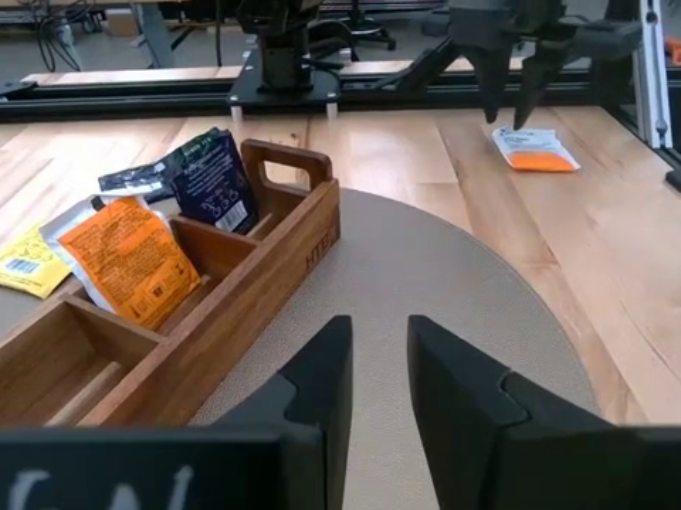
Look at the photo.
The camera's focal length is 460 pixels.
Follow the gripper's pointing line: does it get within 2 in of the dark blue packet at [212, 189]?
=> No
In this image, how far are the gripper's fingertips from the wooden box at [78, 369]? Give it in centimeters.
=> 19.8 cm
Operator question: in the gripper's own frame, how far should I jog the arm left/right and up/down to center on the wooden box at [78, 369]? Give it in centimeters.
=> Left by 14.6 cm / down by 7.9 cm
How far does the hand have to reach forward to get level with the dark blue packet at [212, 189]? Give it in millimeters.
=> 195 mm
